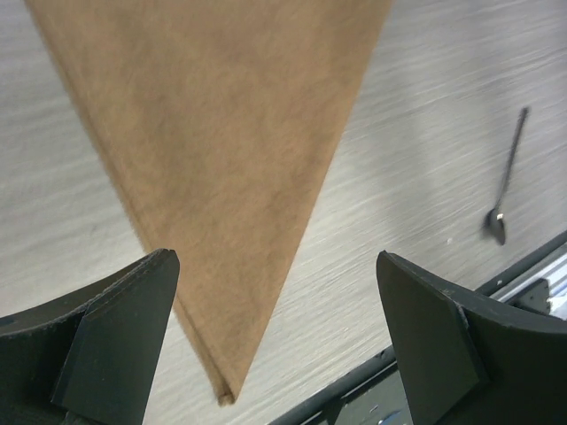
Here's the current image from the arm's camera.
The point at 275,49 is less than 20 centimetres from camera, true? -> Nope.
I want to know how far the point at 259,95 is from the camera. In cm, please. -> 33.7 centimetres.
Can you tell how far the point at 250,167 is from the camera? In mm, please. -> 342 millimetres.
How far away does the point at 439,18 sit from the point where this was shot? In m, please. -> 0.421 metres.
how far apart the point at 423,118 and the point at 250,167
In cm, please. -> 23.6 centimetres.
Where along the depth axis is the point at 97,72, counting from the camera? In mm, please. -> 277 millimetres.
